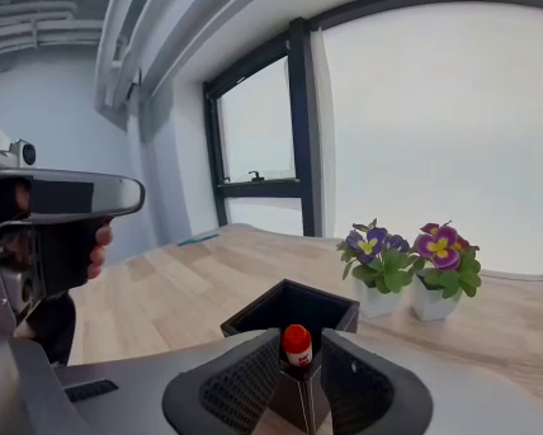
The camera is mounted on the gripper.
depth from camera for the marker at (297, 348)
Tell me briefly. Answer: Estimated at 10.1 cm.
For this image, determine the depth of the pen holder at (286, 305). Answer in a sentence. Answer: The depth is 19.5 cm.
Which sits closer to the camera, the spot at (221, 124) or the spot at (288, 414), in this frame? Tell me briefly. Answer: The spot at (288, 414), by the look of it.
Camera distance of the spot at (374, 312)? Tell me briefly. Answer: Approximately 24.8 cm.
